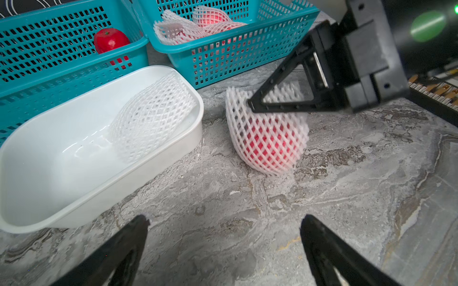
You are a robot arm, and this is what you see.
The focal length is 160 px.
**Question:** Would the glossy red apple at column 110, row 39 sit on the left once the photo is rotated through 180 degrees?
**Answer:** No

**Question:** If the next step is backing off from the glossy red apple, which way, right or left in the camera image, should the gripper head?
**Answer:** Right

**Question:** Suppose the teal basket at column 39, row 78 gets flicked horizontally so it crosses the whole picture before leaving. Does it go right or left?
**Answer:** Right

